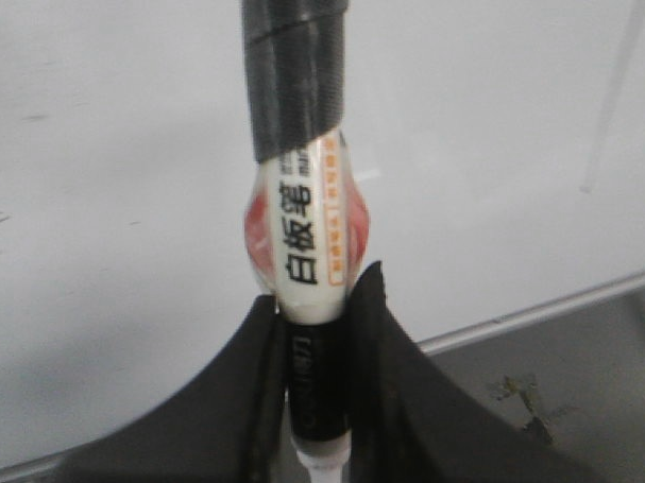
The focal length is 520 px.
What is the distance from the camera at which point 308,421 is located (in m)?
0.112

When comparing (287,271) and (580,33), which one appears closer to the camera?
(287,271)

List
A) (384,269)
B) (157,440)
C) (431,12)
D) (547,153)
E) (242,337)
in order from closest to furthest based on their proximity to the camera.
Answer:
(157,440)
(242,337)
(431,12)
(547,153)
(384,269)

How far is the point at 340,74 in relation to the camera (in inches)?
3.34

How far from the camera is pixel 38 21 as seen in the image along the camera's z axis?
0.606 feet

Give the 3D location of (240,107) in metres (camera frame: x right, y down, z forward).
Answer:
(-0.036, -0.059, 0.228)

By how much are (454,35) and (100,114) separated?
0.159m

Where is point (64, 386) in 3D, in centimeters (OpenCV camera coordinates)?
(-15.0, 8.4, 31.0)

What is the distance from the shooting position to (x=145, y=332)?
0.298 metres

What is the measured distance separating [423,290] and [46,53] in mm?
250

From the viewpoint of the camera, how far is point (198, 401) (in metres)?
0.072

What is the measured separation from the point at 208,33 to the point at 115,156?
0.067 metres

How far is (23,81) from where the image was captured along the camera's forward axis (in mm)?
195

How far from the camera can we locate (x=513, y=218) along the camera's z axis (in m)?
0.320

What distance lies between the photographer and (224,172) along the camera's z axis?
0.806 feet

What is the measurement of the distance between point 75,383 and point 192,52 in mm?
210

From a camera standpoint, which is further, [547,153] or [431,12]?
[547,153]

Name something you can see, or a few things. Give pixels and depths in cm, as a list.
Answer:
- marker (301, 227): 9.4 cm
